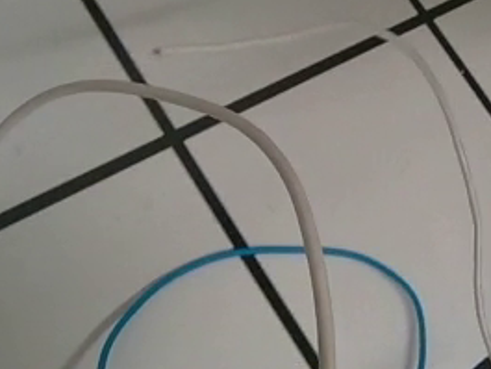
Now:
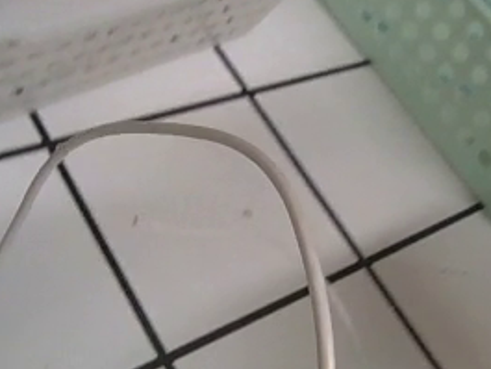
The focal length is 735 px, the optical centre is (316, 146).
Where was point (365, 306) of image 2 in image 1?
[428, 72]
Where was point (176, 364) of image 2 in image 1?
[190, 144]
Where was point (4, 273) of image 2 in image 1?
out of view
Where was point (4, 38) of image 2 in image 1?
out of view
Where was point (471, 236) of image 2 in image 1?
out of view
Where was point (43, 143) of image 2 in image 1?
out of view
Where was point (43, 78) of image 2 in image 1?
out of view
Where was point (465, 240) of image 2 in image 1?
out of view
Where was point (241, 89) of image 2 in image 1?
out of view
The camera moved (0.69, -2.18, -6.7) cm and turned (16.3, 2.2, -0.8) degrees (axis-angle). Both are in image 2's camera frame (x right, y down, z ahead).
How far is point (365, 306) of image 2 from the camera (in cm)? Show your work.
Match in image 1: (428, 72)
Lens distortion: small
Without the rotation = (428, 72) rotated by (-16.3, -2.2, 0.8) degrees = (400, 284)
Parallax in x = 400 − 365 = 35 px
Pixels from centre = 400 − 316 = 84 px
Depth = (focal length × move right − pixels from centre × move ahead) ÷ parallax = (735 × 0.69 − 84 × (-6.7)) ÷ 35 = (507.15 − (-562.8)) ÷ 35 = 1069.95 ÷ 35 = 30.6 cm
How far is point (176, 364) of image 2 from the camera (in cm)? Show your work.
Match in image 1: (190, 144)
Lens distortion: small
Without the rotation = (190, 144) rotated by (-16.3, -2.2, 0.8) degrees = (153, 357)
Parallax in x = 153 − 176 = -23 px
Pixels from centre = 153 − 316 = -163 px
Depth = (focal length × move right − pixels from centre × move ahead) ÷ parallax = (735 × 0.69 − (-163) × (-6.7)) ÷ (-23) = (507.15 − 1092.1) ÷ (-23) = -584.95 ÷ (-23) = 25.4 cm
